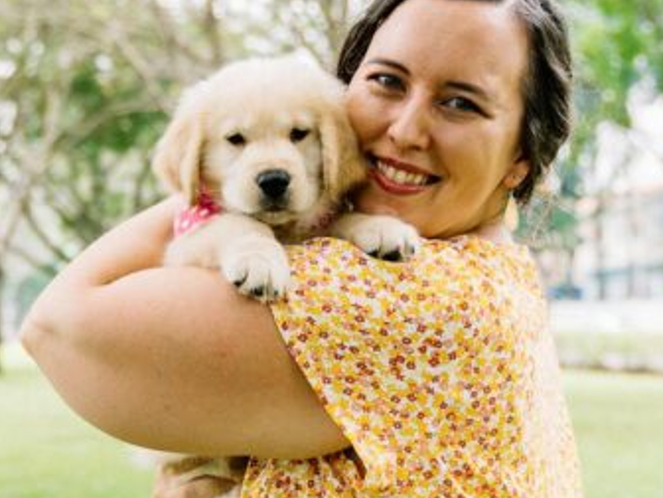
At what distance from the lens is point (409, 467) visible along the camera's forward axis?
2.06 metres

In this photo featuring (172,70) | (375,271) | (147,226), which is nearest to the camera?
(375,271)

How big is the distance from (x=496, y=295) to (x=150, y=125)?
32505 mm

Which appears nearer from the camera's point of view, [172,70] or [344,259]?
[344,259]

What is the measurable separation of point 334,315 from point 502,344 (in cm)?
27

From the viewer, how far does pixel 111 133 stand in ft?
113

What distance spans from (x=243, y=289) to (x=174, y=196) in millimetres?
748

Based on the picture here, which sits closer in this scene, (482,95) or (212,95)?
(482,95)

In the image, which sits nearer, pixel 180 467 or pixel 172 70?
pixel 180 467

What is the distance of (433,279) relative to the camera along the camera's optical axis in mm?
2131

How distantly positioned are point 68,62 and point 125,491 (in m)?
16.1

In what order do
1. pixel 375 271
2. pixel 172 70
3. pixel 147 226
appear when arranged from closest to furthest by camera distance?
pixel 375 271 → pixel 147 226 → pixel 172 70

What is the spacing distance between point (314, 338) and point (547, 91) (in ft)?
2.29

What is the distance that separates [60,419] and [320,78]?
70.2 feet

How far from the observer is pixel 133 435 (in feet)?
7.16

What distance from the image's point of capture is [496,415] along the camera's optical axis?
2.15 metres

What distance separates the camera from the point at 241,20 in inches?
719

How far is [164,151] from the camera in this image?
293 centimetres

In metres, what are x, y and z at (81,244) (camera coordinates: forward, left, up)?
(38.49, 7.27, 0.14)

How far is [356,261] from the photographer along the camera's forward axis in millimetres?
2154

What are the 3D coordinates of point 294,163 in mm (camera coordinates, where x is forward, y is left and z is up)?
(2674, 73, 172)

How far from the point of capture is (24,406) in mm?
26831

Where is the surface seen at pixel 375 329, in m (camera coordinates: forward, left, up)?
(2.08, -0.07, -0.12)
